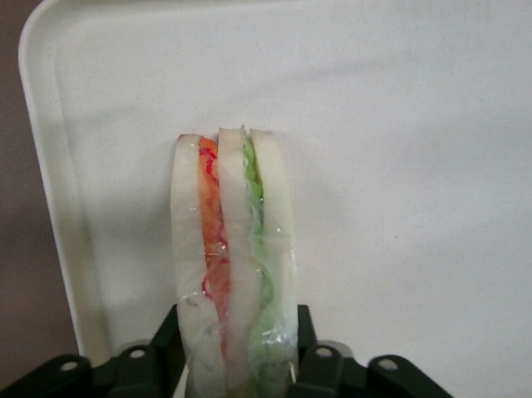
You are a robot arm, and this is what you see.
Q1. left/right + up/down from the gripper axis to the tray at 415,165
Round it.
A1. right 4 inches, up 3 inches

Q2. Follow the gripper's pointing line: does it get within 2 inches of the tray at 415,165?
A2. nope

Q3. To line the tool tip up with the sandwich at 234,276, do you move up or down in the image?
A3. up

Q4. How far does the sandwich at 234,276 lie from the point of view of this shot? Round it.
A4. 5 inches

